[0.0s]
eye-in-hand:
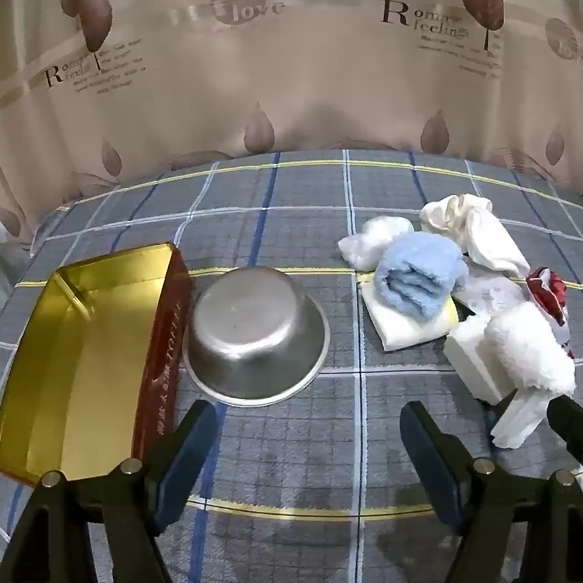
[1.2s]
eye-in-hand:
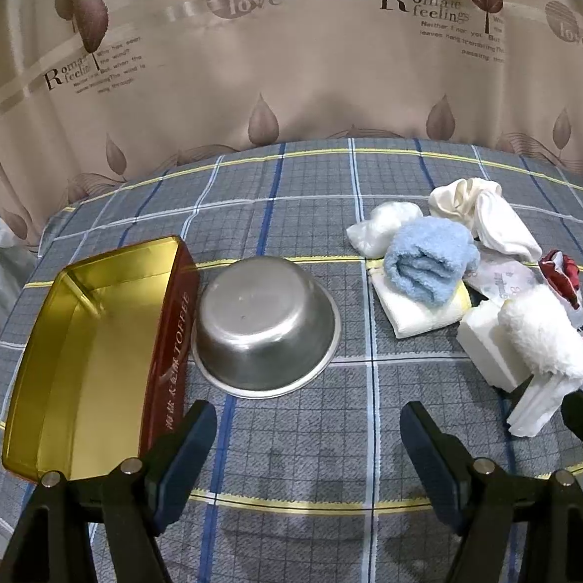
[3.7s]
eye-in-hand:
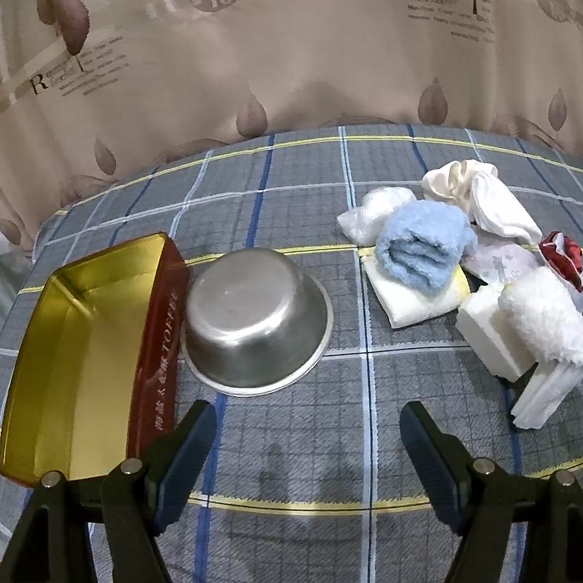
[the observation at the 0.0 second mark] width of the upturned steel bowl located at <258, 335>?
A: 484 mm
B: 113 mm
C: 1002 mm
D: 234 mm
B
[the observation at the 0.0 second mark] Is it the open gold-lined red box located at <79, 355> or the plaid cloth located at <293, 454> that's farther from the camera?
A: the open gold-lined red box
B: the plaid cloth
A
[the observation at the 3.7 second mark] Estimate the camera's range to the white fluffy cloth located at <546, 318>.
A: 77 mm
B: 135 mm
B
